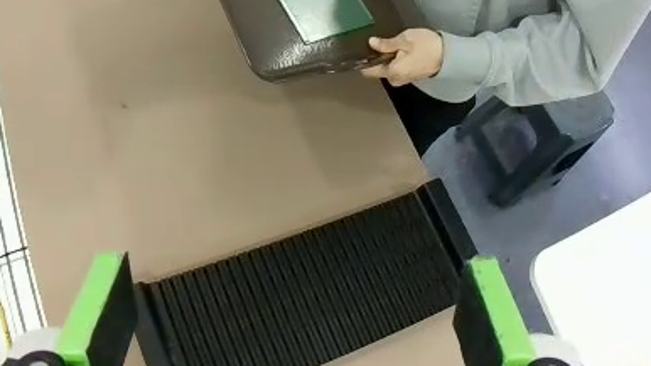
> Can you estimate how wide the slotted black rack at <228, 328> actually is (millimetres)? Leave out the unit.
176
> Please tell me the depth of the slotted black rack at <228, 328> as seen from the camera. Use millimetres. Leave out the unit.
736
